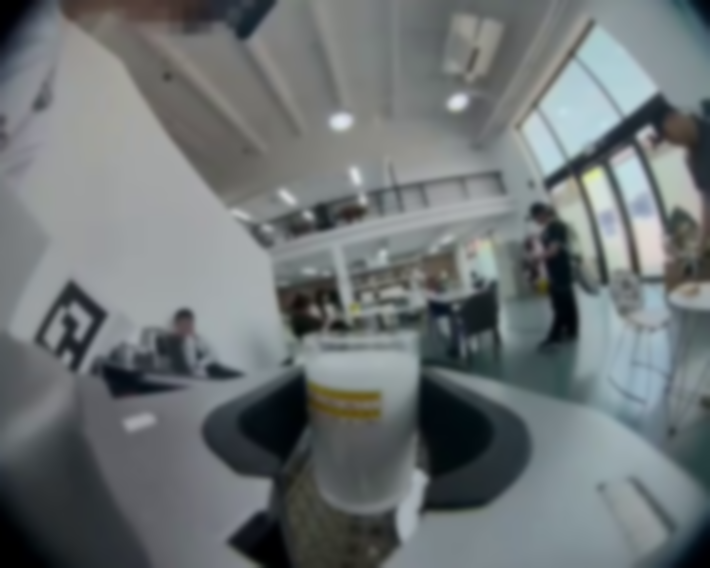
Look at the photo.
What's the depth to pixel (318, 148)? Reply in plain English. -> It's roughly 4.7 metres from the lens.
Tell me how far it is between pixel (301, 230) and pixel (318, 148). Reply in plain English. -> The distance is about 2.4 metres.
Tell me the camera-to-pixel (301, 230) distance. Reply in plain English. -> I'd say 4.9 metres.
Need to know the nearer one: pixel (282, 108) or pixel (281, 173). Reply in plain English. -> Looks like pixel (282, 108).
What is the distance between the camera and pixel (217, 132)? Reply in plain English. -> Roughly 3.6 metres from the viewpoint.
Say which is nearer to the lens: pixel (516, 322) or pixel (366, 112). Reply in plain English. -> That's pixel (516, 322).
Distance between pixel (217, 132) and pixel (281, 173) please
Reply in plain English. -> Roughly 2.1 metres in a straight line.
